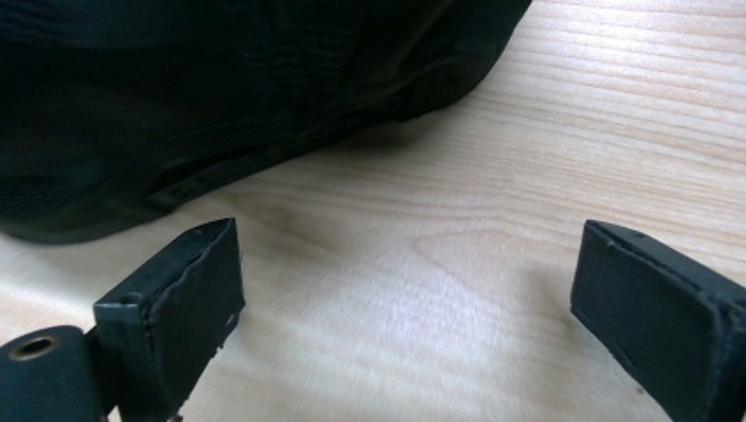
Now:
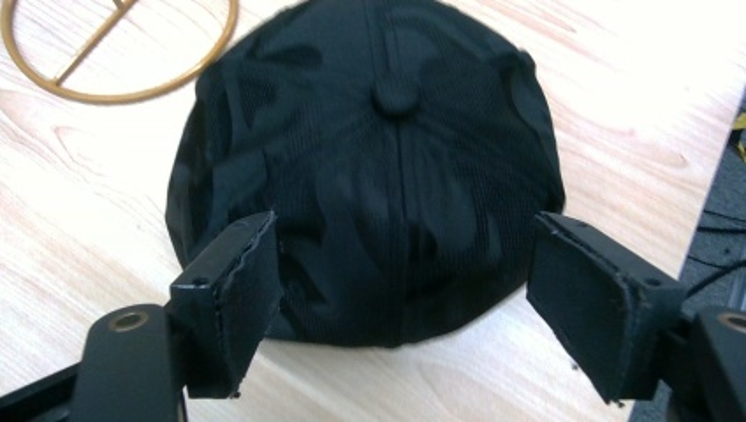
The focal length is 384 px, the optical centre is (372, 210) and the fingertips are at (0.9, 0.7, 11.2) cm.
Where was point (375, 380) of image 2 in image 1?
[375, 305]
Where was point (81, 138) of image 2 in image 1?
out of view
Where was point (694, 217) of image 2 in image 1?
out of view
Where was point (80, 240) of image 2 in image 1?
out of view
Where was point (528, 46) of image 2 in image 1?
out of view
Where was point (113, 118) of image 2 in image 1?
out of view
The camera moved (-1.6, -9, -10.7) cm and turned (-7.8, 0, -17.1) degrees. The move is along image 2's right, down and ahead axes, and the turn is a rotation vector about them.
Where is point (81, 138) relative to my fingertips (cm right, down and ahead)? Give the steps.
Match in image 1: out of view, so can't triangulate
Depth ≈ 25.3 cm
Right of the camera ≈ -19.4 cm
Down from the camera ≈ -4.8 cm
From the fingertips = (right, down, depth) − fingertips = (-19.4, -4.8, 25.3) − (0.9, 0.7, 11.2) = (-20.3, -5.5, 14.1) cm
Is that point where the fingertips would close? no
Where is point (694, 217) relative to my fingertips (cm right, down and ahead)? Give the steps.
Match in image 1: out of view, so can't triangulate
Depth ≈ 26.9 cm
Right of the camera ≈ 22.8 cm
Down from the camera ≈ 0.5 cm
From the fingertips = (right, down, depth) − fingertips = (22.8, 0.5, 26.9) − (0.9, 0.7, 11.2) = (21.9, -0.2, 15.7) cm
Is that point where the fingertips would close? no
